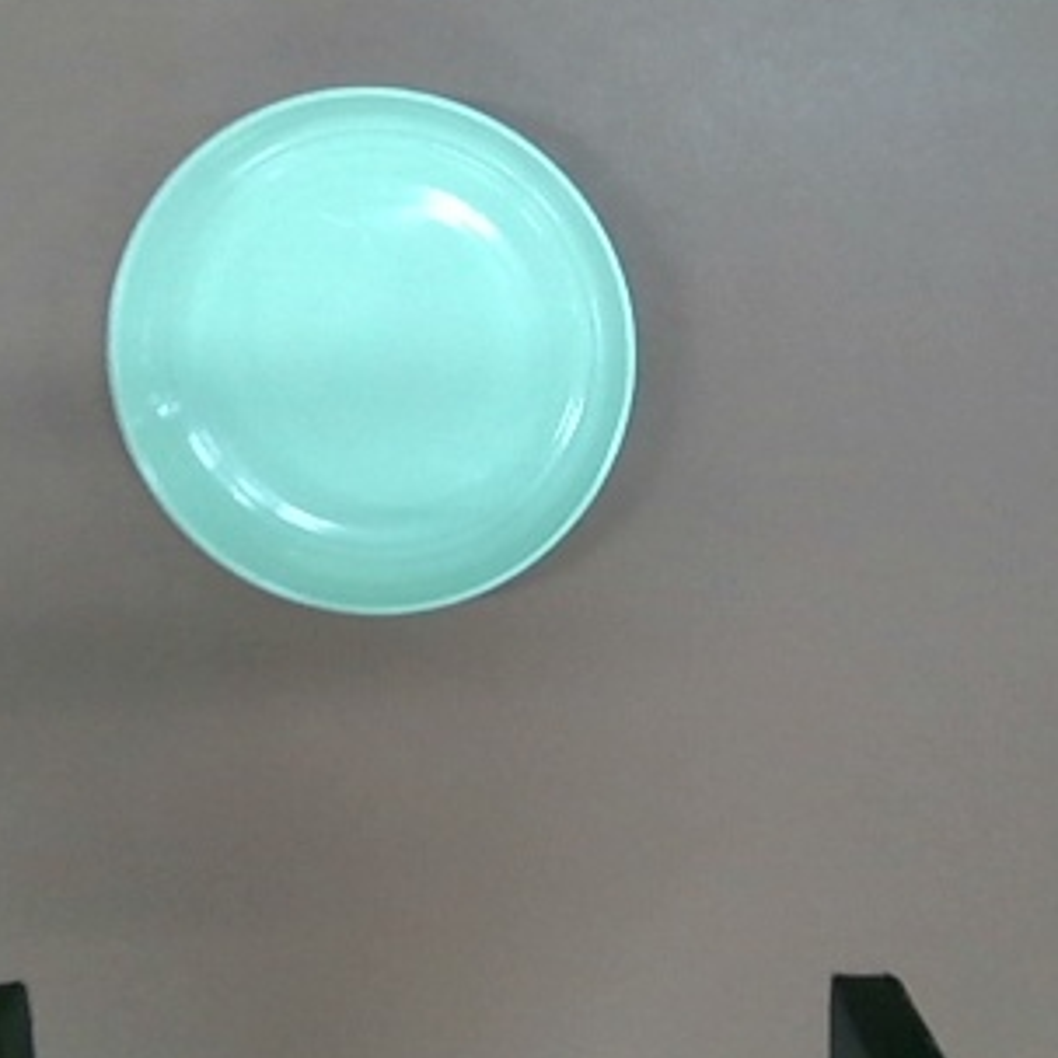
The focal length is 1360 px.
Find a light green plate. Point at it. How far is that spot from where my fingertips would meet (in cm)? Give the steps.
Where the fingertips would meet: at (432, 1003), depth ≈ 16.4 cm
Light green plate: at (368, 305), depth ≈ 52.5 cm
Forward = object depth − fingertip depth = 52.5 − 16.4 = 36.1 cm
Right of the fingertips ≈ -4.9 cm
Down from the fingertips ≈ -14.0 cm
Straight-line distance = √(forward² + right² + down²) = √(36.1² + (-4.9)² + (-14.0)²) = 39.0 cm
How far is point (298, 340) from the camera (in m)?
0.529
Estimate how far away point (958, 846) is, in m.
0.573
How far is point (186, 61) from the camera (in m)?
0.510
